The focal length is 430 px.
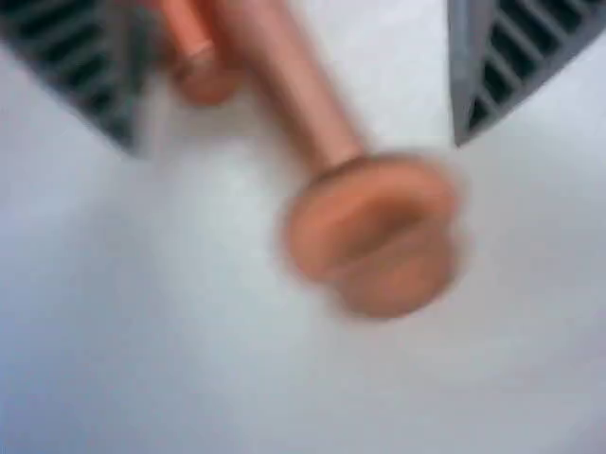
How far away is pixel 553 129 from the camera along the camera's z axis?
0.399 ft

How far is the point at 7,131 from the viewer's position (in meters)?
0.120

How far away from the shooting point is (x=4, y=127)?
11.9cm

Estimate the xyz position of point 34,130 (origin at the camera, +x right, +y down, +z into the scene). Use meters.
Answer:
(-0.075, -0.027, 0.120)

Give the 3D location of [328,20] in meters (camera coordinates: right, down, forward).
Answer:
(0.007, -0.054, 0.112)

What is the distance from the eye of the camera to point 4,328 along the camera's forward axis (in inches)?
5.84

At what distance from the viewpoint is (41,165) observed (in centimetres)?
12.4

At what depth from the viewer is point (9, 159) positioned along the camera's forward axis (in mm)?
123

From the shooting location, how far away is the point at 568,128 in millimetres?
122

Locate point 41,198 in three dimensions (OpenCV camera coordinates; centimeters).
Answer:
(-7.8, -0.9, 12.9)

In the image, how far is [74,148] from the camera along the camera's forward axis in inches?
4.81

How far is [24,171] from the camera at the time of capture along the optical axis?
0.410 feet
